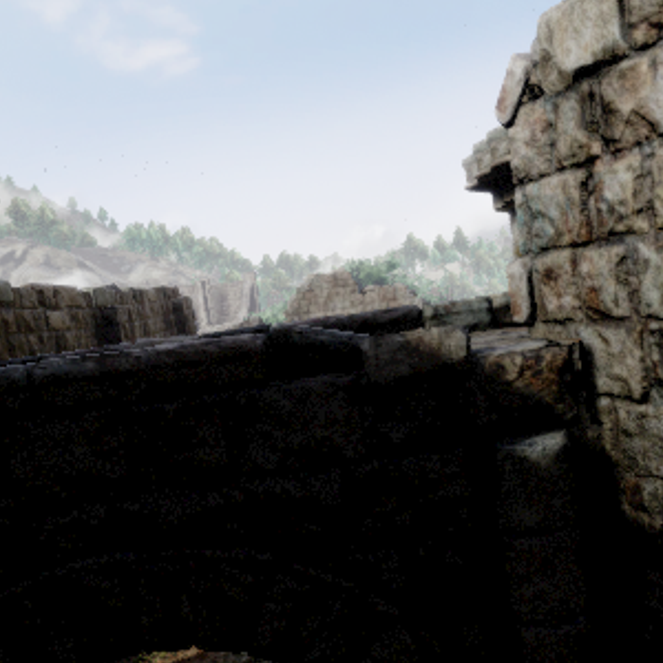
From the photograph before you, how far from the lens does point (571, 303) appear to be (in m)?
3.91

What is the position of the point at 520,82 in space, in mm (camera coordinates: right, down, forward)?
(1098, -1400, 4061)

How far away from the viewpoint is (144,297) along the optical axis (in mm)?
18955

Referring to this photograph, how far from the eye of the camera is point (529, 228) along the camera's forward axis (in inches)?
165

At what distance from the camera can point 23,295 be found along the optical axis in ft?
41.4

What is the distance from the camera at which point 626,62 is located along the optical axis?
10.9ft

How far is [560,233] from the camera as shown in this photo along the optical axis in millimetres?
3931

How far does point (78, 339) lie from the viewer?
14.5m

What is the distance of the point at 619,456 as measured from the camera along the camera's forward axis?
367 centimetres

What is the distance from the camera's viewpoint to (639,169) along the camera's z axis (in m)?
3.32
